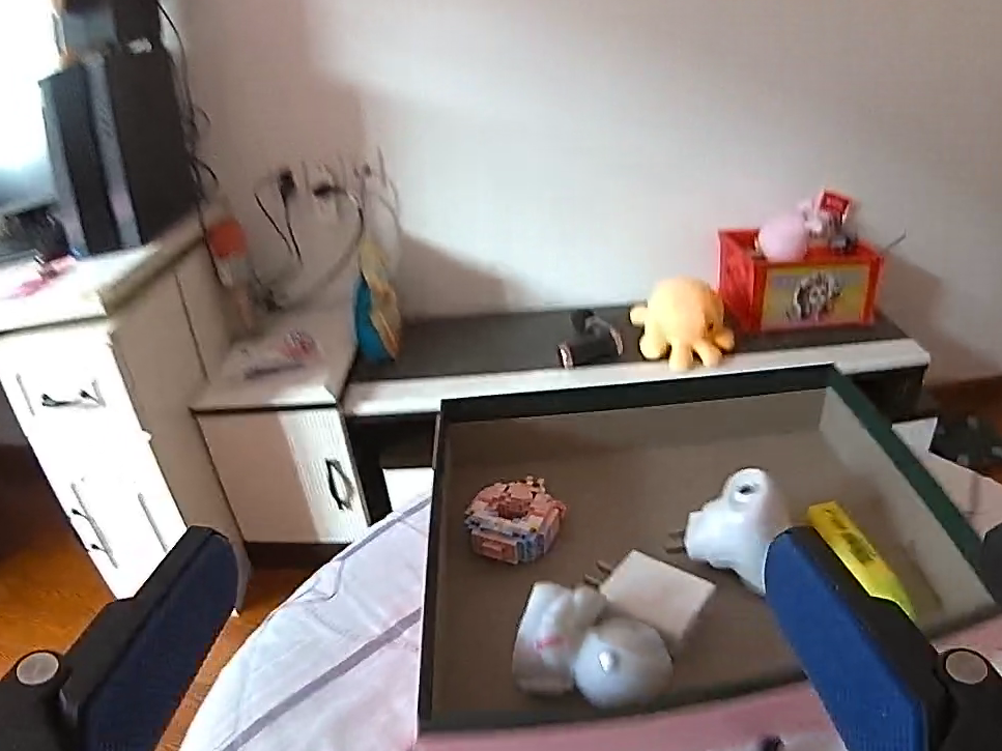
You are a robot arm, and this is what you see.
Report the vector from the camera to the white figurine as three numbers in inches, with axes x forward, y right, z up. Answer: [9.8, 1.6, -5.1]
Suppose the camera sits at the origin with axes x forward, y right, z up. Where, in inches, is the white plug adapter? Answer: [11.7, 4.9, -3.7]
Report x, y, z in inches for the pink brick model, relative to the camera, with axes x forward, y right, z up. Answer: [13.9, 0.5, -3.9]
